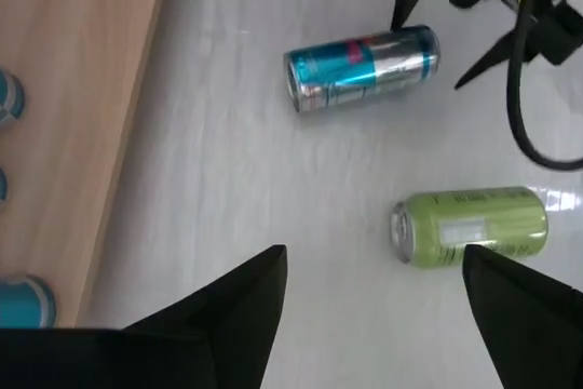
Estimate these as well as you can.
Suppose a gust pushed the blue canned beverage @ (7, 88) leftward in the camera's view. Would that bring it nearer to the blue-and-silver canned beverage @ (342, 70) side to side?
no
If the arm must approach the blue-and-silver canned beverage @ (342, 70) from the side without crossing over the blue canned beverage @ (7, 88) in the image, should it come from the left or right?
right
